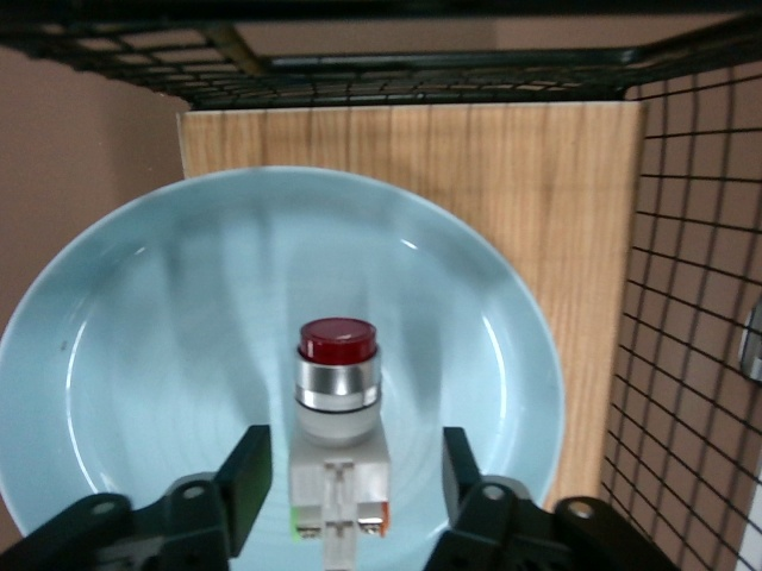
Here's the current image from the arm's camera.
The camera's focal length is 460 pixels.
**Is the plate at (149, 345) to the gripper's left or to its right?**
Left

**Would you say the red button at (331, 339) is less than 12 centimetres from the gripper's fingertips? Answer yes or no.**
Yes

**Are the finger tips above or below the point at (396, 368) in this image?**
Below

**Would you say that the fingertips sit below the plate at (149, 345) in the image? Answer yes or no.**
Yes

